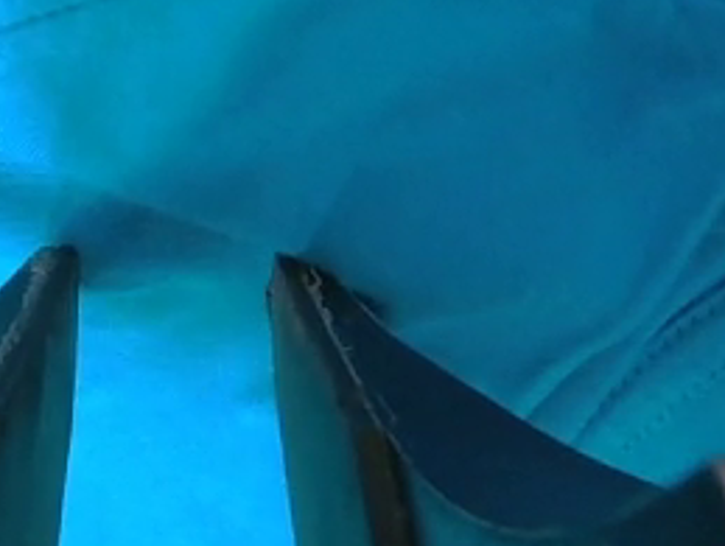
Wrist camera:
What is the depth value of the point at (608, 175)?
13.1 cm

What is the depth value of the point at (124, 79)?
12.5 cm

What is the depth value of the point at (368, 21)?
12.3 cm

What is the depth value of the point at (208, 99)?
12.7 cm

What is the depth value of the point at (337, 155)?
13.1 cm

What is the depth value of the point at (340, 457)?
9.6 cm

